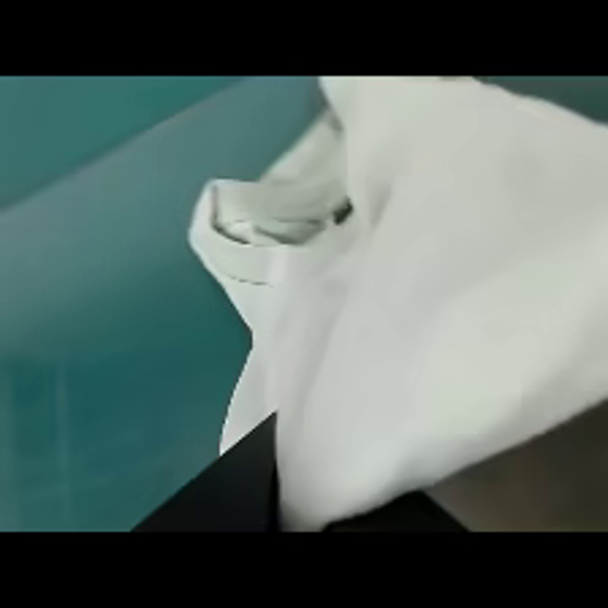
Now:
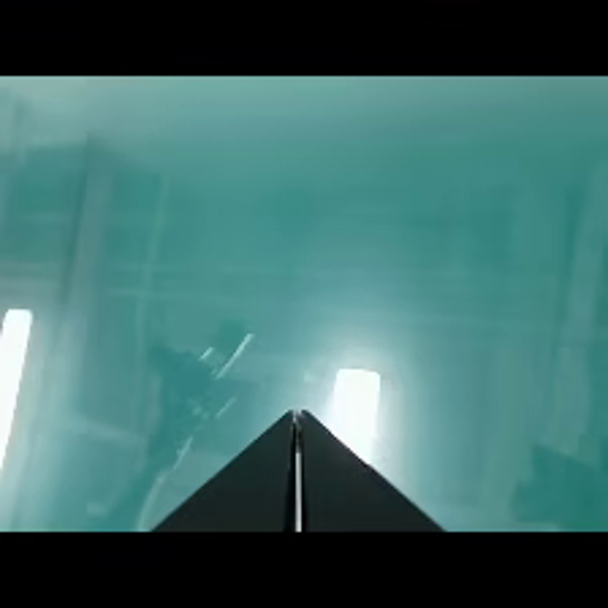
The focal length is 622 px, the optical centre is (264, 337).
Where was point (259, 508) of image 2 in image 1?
on the gripper
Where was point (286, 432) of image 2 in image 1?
on the gripper
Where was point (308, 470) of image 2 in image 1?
on the gripper
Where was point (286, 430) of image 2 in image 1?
on the gripper
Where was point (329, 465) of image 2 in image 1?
on the gripper
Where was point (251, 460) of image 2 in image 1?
on the gripper
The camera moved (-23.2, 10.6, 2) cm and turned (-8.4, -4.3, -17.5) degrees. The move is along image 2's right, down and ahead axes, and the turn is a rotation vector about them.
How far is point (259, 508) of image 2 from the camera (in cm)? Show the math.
Match in image 1: it moves with the camera, so can't triangulate
Estimated depth ≈ 11.2 cm
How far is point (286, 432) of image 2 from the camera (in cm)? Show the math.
Match in image 1: it moves with the camera, so can't triangulate
Estimated depth ≈ 15.0 cm
